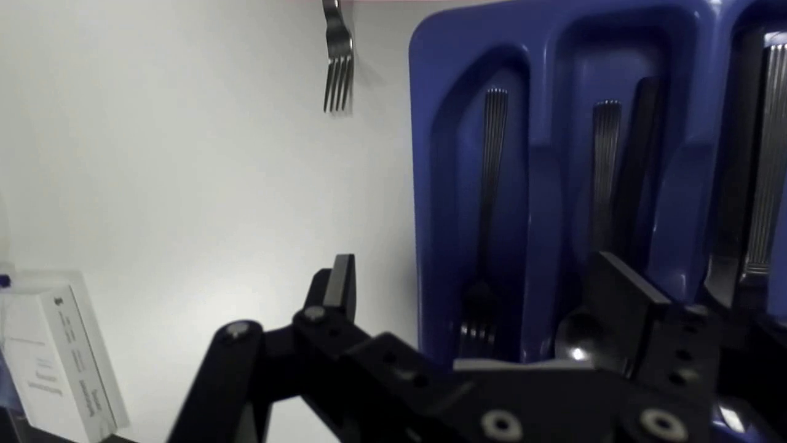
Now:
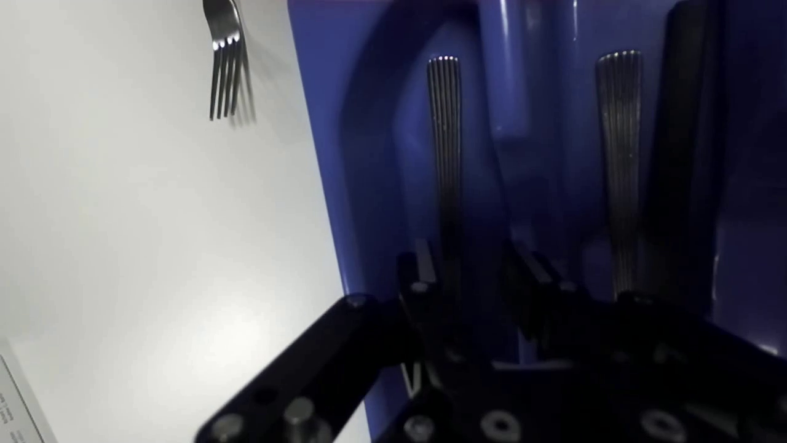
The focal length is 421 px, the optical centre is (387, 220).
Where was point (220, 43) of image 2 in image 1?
[334, 60]
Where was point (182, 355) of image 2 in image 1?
[253, 289]
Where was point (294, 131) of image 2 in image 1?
[381, 126]
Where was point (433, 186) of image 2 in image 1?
[479, 173]
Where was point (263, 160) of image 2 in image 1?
[353, 143]
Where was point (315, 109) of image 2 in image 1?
[415, 114]
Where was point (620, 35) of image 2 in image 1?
[610, 91]
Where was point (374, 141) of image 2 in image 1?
[446, 139]
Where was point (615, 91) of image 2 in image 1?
[604, 125]
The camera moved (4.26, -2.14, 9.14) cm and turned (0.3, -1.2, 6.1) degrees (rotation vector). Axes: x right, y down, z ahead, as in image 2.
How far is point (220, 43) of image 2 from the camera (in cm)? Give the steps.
Same point in image 1: (334, 60)
Lens distortion: small
Without the rotation = (334, 60) rotated by (-0.3, 1.2, -6.1) degrees = (327, 69)
Parallax in x = 327 - 220 = 107 px
Pixels from centre = 327 - 387 = -60 px
Depth = (focal length × move right - pixels from centre × move ahead) / parallax = (421 × 4.26 - (-60) × 9.14) / 107 = (1793.46 - (-548.4)) / 107 = 2341.86 / 107 = 21.9 cm
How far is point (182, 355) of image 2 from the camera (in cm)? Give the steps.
Same point in image 1: (253, 289)
Lens distortion: small
Without the rotation = (253, 289) rotated by (-0.3, 1.2, -6.1) degrees = (271, 304)
Parallax in x = 271 - 182 = 89 px
Pixels from centre = 271 - 387 = -116 px
Depth = (focal length × move right - pixels from centre × move ahead) / parallax = (421 × 4.26 - (-116) × 9.14) / 89 = (1793.46 - (-1060.24)) / 89 = 2853.7 / 89 = 32.1 cm
